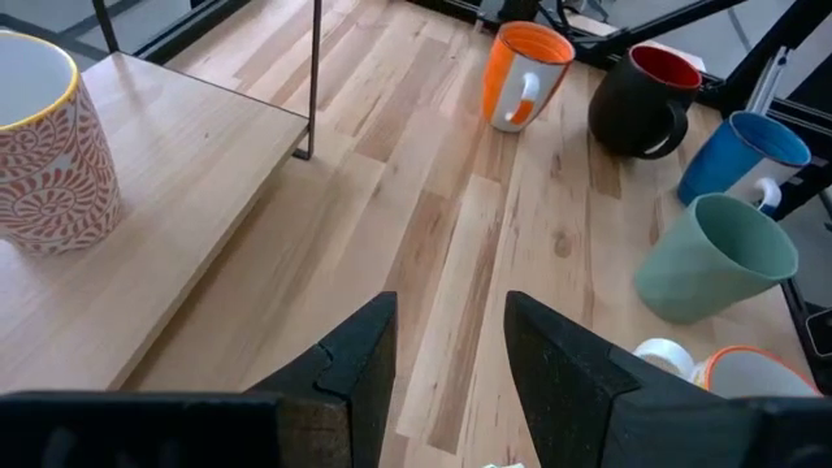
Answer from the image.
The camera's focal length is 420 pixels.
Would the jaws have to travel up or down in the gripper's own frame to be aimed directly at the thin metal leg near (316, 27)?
up
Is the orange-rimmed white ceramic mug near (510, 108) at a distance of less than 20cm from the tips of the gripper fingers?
no
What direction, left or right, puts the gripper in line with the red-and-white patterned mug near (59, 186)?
left
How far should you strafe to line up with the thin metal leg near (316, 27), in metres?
left by 0.09m
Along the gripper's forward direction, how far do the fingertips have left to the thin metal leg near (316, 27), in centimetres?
approx. 25cm
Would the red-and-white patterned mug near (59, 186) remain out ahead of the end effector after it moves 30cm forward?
no
